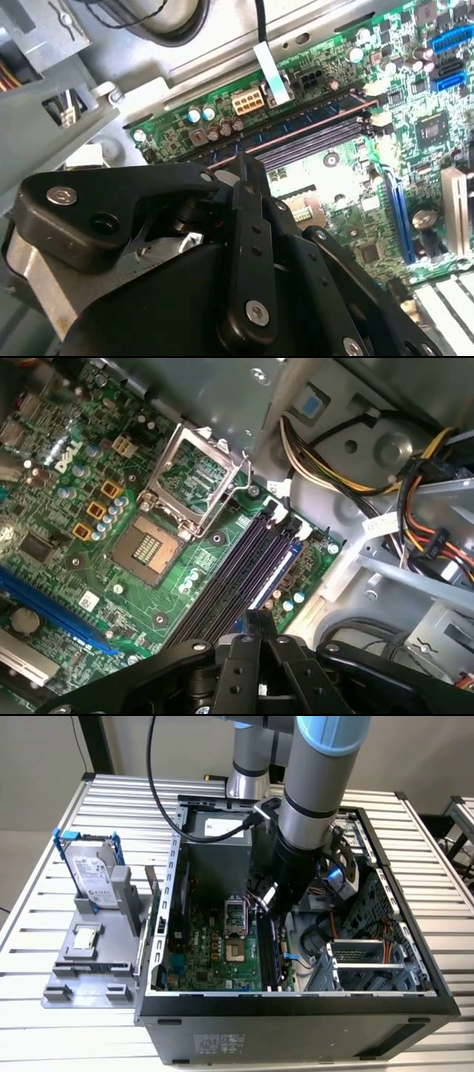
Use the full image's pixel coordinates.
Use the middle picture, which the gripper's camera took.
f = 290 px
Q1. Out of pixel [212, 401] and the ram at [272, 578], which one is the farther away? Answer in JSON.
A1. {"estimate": "ram at [272, 578]"}

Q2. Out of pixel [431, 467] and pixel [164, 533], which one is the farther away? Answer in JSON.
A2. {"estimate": "pixel [164, 533]"}

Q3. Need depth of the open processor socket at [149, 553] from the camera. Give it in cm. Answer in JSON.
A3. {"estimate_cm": 21.4}

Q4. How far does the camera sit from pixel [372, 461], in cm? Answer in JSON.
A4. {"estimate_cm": 22.0}

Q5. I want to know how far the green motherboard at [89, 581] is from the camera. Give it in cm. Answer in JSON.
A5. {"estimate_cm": 21.6}

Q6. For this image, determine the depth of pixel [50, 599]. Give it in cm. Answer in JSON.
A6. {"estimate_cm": 21.4}

